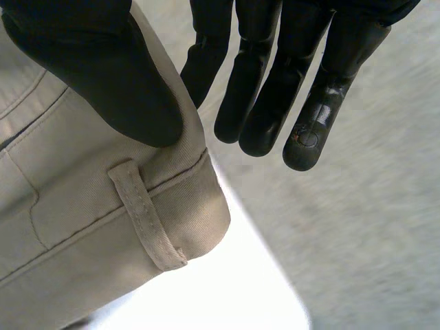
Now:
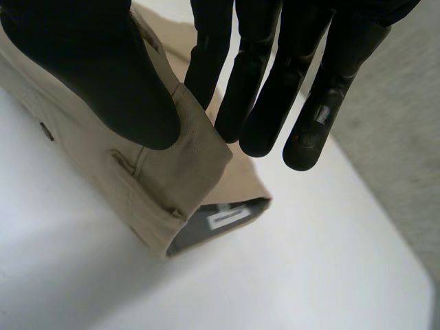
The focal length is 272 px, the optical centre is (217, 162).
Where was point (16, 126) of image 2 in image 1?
out of view
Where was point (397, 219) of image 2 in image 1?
[282, 261]
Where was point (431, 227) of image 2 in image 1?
[308, 267]
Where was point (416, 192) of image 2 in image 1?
[296, 236]
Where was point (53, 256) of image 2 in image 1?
out of view
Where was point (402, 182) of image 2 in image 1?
[285, 226]
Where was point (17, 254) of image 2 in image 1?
out of view
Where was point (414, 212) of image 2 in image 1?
[295, 254]
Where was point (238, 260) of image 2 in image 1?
out of view
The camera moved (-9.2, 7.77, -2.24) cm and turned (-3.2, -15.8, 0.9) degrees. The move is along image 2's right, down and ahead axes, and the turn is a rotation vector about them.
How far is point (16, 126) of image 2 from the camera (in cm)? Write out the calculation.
Same point in image 1: out of view, so can't triangulate
Estimated depth ≈ 25.3 cm
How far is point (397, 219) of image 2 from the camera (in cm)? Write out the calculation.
Same point in image 1: (282, 261)
Lens distortion: small
With the camera's turn undone = (282, 261) rotated by (3.2, 15.8, -0.9) degrees = (369, 252)
Shift in y = 252 - 219 = 33 px
Pixels from centre = 252 - 162 = 90 px
Depth = (focal length × move down - pixels from centre × move ahead) / shift = (272 × 7.77 - 90 × (-2.24)) / 33 = (2113.44 - (-201.6)) / 33 = 2315.04 / 33 = 70.2 cm
